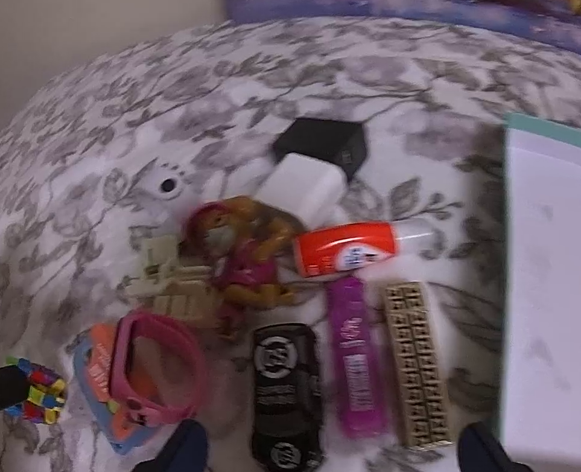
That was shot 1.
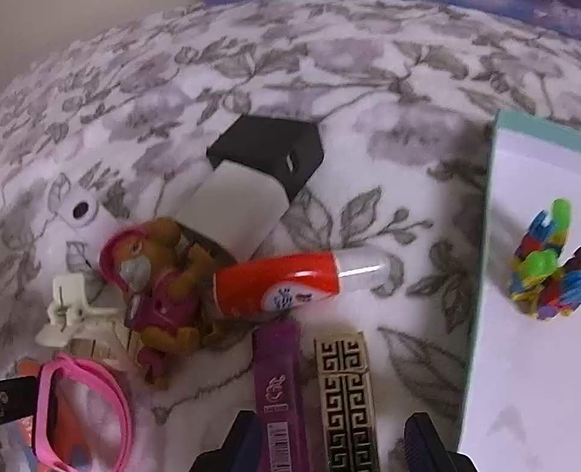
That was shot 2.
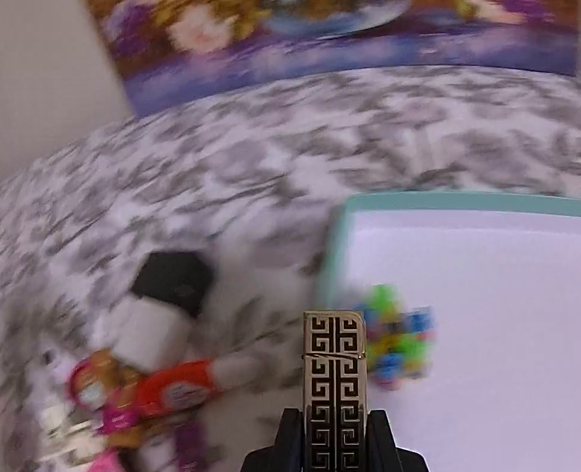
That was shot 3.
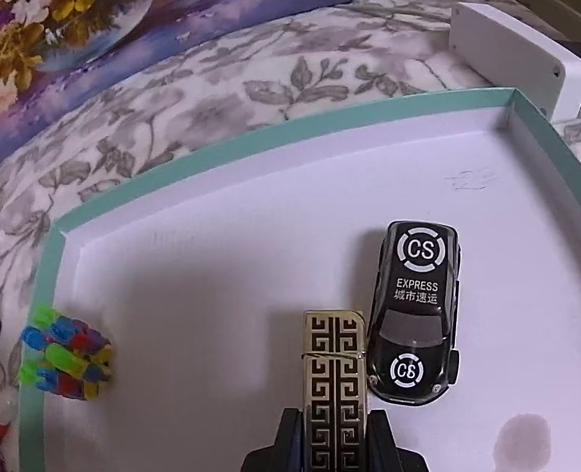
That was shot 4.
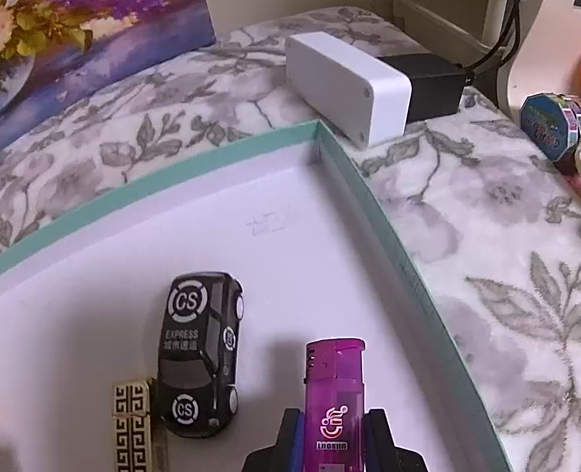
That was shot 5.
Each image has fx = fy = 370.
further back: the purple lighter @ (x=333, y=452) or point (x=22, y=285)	point (x=22, y=285)
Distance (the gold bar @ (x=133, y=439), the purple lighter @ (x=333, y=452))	84 millimeters
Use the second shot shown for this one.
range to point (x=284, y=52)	277 millimeters
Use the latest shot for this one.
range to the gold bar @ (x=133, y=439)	125 millimeters
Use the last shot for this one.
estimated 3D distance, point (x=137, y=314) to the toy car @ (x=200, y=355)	65 millimeters
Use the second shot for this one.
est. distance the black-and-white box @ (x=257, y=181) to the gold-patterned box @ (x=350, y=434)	121 millimeters
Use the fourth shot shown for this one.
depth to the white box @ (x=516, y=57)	187 millimeters
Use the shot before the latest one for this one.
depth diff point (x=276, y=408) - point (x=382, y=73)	-112 millimeters
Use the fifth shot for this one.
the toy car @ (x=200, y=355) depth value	132 millimeters
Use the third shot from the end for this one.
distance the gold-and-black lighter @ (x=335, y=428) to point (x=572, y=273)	179 millimeters
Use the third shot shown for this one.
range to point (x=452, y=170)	257 millimeters
